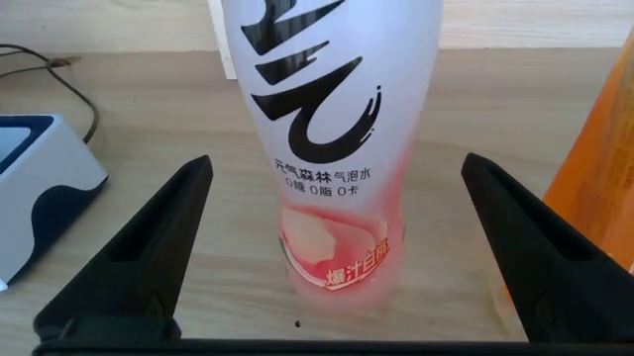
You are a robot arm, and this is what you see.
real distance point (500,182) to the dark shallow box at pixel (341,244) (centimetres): not in this picture
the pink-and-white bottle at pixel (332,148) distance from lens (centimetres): 9.5
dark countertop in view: no
